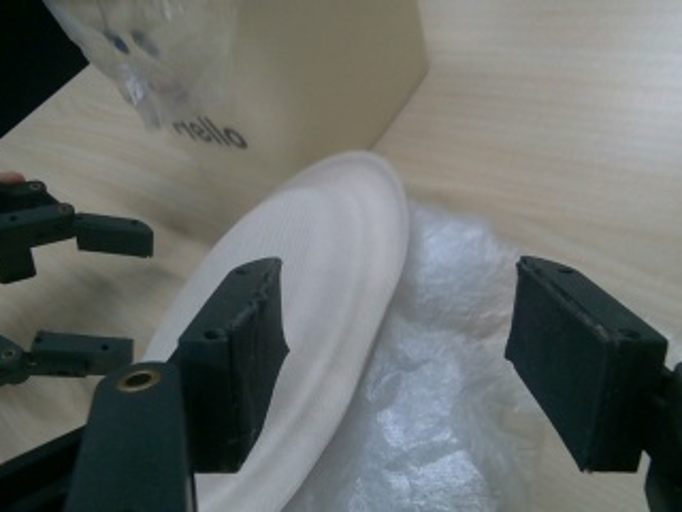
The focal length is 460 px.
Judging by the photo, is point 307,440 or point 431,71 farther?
point 431,71

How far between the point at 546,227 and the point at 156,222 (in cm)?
24.5

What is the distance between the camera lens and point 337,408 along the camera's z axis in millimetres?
170

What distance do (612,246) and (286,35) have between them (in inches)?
6.58

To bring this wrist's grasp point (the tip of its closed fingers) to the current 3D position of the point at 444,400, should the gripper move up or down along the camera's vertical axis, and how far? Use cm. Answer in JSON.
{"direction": "down", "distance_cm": 4.8}

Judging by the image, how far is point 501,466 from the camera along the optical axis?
0.515 ft

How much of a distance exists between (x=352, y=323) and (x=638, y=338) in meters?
0.128

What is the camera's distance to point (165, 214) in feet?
1.049

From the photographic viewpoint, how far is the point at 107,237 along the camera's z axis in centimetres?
26.6

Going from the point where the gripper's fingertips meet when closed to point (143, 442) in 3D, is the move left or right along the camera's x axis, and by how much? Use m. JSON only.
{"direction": "left", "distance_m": 0.035}

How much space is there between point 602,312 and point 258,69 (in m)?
0.181

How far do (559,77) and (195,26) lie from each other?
196mm

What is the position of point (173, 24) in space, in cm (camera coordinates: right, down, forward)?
(-6.9, -9.6, 19.2)

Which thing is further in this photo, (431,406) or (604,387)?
(431,406)

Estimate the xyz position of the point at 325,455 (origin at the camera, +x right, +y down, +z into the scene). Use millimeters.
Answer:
(-6, 76, 175)

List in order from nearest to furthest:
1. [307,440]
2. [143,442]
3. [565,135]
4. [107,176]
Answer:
[143,442], [307,440], [565,135], [107,176]

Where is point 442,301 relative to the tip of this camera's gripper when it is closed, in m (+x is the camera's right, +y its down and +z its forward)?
(0.032, 0.013, 0.088)

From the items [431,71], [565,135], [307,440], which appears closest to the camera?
[307,440]

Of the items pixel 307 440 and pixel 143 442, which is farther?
pixel 307 440

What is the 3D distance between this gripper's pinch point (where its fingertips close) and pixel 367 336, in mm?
75

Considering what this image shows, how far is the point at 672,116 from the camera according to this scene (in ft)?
0.704

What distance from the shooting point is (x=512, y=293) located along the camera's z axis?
19.2 centimetres

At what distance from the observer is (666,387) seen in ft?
0.217

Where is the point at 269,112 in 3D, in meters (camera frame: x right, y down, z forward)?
(-0.034, -0.070, 0.226)

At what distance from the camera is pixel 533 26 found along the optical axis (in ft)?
0.966

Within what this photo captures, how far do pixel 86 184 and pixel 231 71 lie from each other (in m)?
0.244

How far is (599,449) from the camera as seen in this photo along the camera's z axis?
0.235 ft
